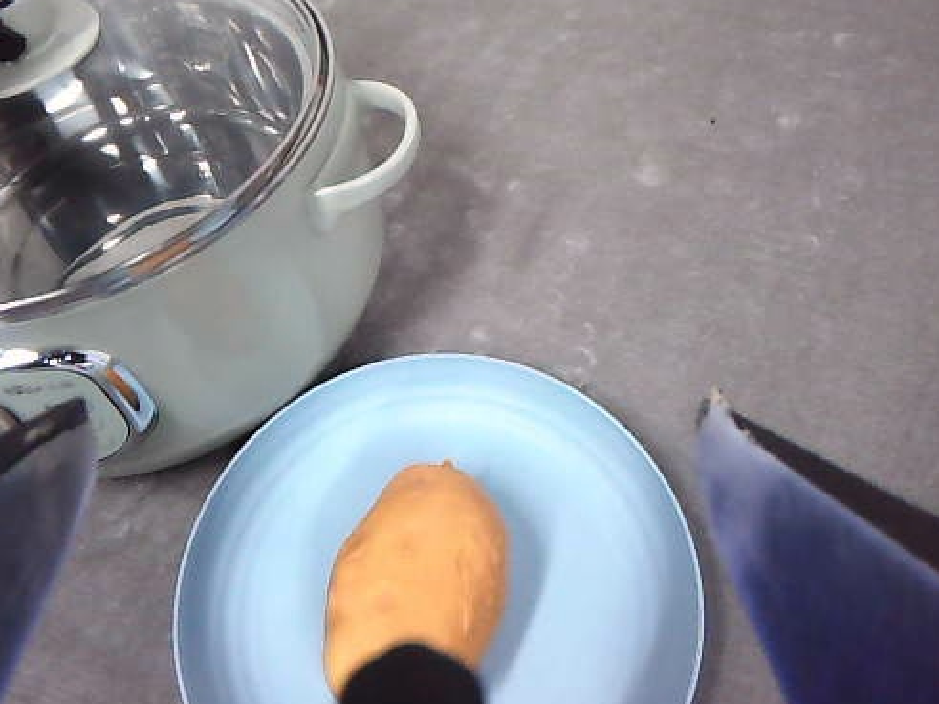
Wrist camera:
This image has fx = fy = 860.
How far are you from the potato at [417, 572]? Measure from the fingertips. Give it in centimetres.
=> 18.3 centimetres.
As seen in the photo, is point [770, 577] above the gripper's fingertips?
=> No.
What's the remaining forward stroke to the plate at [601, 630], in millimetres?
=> 138 millimetres.
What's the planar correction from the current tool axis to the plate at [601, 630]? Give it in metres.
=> 0.077 metres right; 0.178 metres down.
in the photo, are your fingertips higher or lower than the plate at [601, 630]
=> Higher.
